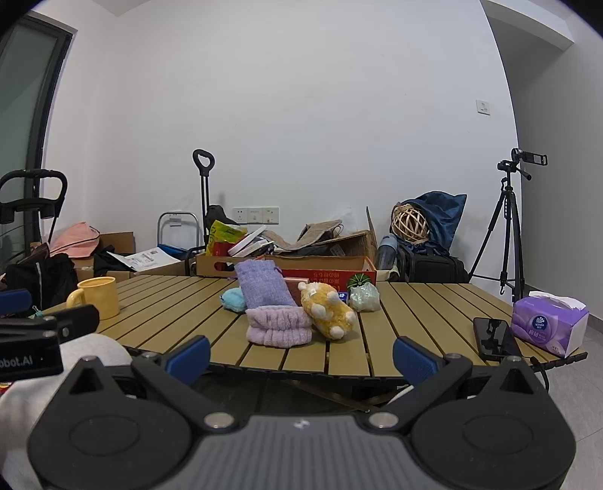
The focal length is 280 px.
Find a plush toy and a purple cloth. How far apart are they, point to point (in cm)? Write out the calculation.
Plush toy: at (331, 315), depth ≈ 42.0 cm
Purple cloth: at (262, 285), depth ≈ 52.5 cm
Difference across the image ≈ 12.6 cm
Depth difference = 52.5 − 42.0 = 10.5 cm
Total distance = √(difference across the image² + depth difference²) = √(12.6² + 10.5²) = 16.4 cm
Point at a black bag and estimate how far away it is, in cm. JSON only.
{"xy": [443, 274], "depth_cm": 98.9}
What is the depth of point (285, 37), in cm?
123.7
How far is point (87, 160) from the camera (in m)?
1.539
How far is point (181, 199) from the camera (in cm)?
150.8
